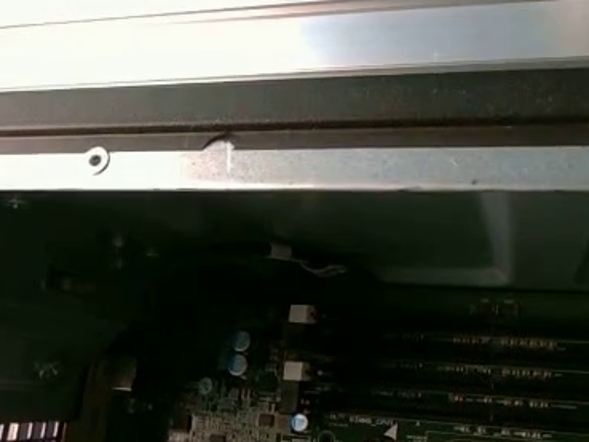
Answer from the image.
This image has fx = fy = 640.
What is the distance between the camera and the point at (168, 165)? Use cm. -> 10.4 centimetres.
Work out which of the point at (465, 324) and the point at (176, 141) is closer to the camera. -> The point at (176, 141).
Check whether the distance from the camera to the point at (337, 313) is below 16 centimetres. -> No.
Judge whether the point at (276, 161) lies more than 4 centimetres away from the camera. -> Yes.
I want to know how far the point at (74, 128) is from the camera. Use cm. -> 11.6 centimetres.
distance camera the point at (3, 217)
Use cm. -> 16.0 centimetres.
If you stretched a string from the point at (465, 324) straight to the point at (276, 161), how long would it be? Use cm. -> 12.7 centimetres.
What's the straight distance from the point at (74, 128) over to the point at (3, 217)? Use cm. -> 5.5 centimetres.
